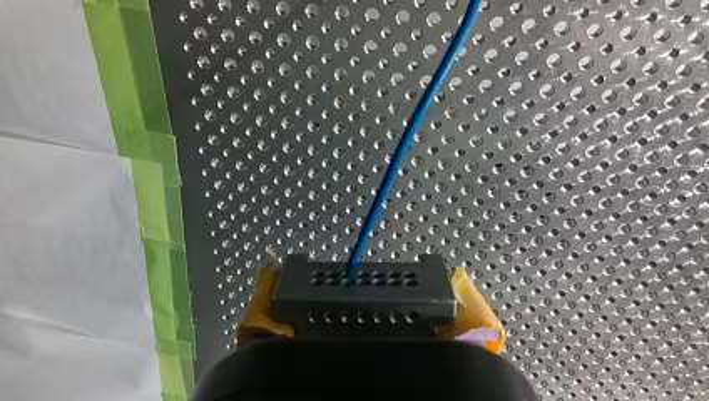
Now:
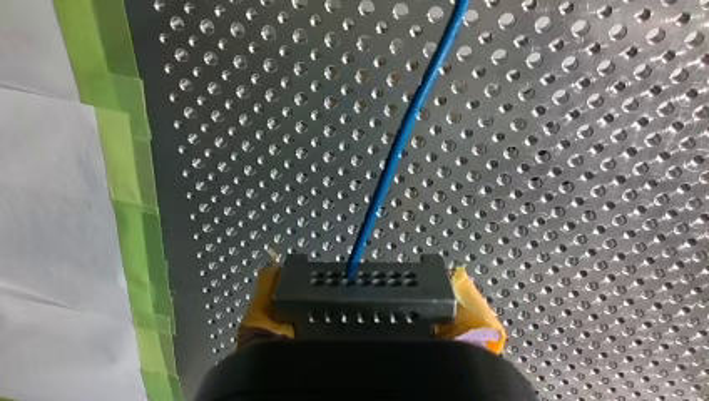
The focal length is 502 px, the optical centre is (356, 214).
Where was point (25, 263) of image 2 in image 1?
[57, 297]
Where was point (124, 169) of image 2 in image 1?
[155, 211]
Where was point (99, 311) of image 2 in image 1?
[125, 340]
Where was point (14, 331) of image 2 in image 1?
[40, 361]
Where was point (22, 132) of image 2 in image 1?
[63, 181]
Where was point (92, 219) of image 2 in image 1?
[123, 256]
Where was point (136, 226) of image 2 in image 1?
[163, 261]
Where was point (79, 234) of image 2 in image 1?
[110, 270]
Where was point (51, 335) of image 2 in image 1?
[76, 363]
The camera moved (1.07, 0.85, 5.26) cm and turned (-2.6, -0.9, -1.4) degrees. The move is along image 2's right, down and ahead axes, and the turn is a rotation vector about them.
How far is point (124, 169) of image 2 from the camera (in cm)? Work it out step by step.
Match in image 1: (155, 211)
Lens distortion: small
Without the rotation = (155, 211) rotated by (2.6, 0.9, 1.4) degrees = (164, 183)
Disparity in x = 164 - 124 = 40 px
Pixels from centre = 164 - 356 = -192 px
Depth = (focal length * move right - pixels from centre * move ahead) / disparity = (502 * 1.07 - (-192) * 5.26) / 40 = (537.14 - (-1009.92)) / 40 = 1547.06 / 40 = 38.7 cm
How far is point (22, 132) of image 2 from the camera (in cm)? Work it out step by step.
Match in image 1: (63, 181)
Lens distortion: small
Without the rotation = (63, 181) rotated by (2.6, 0.9, 1.4) degrees = (73, 151)
Disparity in x = 73 - 22 = 51 px
Pixels from centre = 73 - 356 = -283 px
Depth = (focal length * move right - pixels from centre * move ahead) / disparity = (502 * 1.07 - (-283) * 5.26) / 51 = (537.14 - (-1488.58)) / 51 = 2025.72 / 51 = 39.7 cm
